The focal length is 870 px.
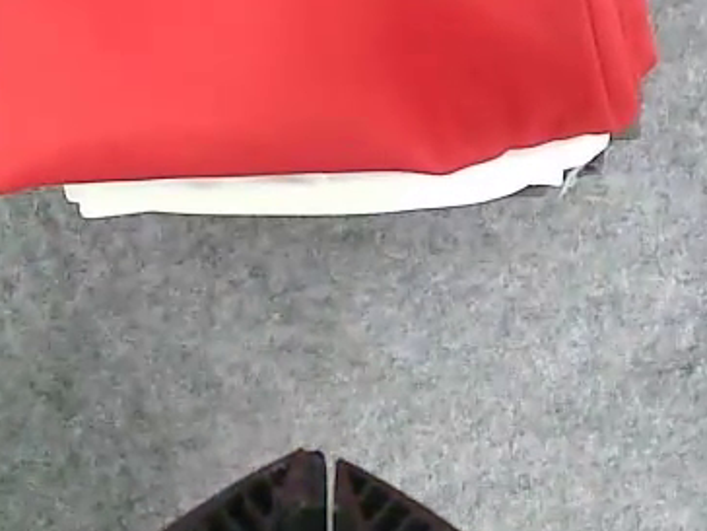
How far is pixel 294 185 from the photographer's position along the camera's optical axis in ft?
0.718

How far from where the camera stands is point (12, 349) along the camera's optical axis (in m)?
0.255

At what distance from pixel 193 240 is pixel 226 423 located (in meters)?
0.056

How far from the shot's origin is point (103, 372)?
0.852 feet

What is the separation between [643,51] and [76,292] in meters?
0.167

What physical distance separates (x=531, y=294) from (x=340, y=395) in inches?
2.71

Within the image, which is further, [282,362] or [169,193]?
[282,362]

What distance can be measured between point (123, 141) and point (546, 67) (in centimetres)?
8.9

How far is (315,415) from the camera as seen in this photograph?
27.1 cm

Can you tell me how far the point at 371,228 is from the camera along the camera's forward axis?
267mm

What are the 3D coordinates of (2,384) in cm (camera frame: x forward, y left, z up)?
(25.6, 10.1, -3.4)

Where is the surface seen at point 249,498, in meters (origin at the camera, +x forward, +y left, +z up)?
(0.119, 0.014, -0.032)

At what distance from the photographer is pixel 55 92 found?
186 millimetres

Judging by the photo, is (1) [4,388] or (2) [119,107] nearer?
(2) [119,107]

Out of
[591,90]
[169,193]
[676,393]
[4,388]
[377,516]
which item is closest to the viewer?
[377,516]

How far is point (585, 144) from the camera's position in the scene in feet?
0.742

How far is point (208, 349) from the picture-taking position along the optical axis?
26.3 cm

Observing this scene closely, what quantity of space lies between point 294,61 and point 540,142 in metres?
0.056

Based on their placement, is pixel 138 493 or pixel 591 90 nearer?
pixel 591 90

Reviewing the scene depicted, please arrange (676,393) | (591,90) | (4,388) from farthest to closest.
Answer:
(676,393)
(4,388)
(591,90)

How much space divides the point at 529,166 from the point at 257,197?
2.81 inches

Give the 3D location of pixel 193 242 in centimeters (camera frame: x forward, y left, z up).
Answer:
(25.9, 4.7, 0.7)

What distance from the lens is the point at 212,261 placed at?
261 mm
